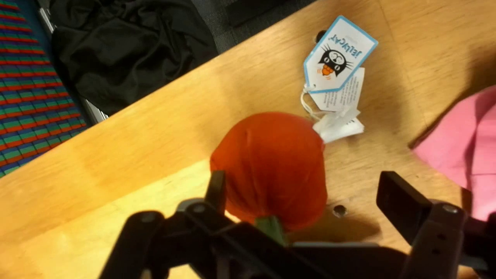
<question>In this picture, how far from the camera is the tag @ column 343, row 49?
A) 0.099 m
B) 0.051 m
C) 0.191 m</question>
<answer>C) 0.191 m</answer>
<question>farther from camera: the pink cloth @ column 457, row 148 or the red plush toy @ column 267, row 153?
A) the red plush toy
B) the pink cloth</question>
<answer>B) the pink cloth</answer>
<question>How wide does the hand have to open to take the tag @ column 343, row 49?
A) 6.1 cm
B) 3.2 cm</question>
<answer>B) 3.2 cm</answer>
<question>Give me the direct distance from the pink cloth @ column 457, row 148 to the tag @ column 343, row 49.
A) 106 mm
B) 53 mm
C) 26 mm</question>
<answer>A) 106 mm</answer>
